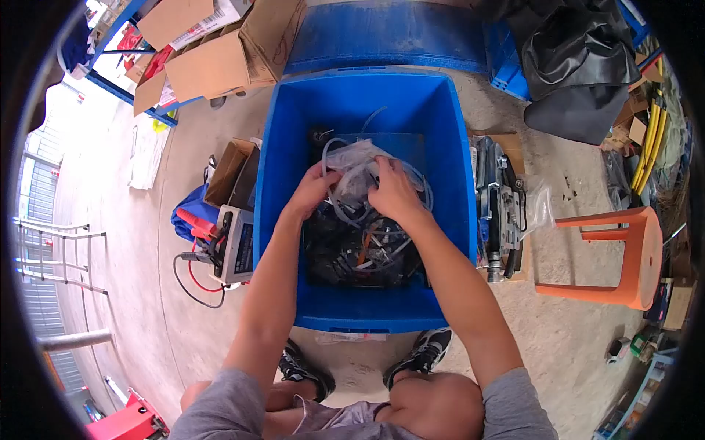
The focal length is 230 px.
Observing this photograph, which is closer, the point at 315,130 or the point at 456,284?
the point at 456,284

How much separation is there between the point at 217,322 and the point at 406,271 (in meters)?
0.775

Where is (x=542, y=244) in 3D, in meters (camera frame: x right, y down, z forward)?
(0.685, 0.109, 0.640)

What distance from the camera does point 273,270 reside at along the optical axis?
13.82 inches

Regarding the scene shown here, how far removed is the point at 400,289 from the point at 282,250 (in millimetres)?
381

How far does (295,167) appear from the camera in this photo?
572mm

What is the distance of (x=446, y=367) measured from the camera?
2.070 feet

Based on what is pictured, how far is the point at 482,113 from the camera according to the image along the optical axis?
727 mm

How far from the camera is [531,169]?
2.264 feet

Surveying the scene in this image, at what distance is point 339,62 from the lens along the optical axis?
0.592m

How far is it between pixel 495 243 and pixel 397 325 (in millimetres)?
385

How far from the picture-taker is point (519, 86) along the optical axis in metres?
0.477

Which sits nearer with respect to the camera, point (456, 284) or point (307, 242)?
point (456, 284)

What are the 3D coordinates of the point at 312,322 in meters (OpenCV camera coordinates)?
(-0.085, 0.194, 0.373)

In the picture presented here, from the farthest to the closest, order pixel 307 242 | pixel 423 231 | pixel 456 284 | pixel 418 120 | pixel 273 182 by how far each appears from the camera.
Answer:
pixel 307 242 > pixel 418 120 > pixel 273 182 > pixel 423 231 > pixel 456 284

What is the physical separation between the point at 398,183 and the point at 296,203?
19.6cm

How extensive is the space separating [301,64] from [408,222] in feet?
2.040

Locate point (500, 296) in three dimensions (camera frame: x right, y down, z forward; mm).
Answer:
(485, 281, 634)

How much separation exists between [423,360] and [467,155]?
549 millimetres

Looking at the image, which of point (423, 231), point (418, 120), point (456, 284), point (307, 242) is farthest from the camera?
point (307, 242)

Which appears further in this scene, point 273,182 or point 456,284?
point 273,182

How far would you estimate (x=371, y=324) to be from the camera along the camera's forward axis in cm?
37.4

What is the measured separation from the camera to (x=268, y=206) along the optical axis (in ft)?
1.435
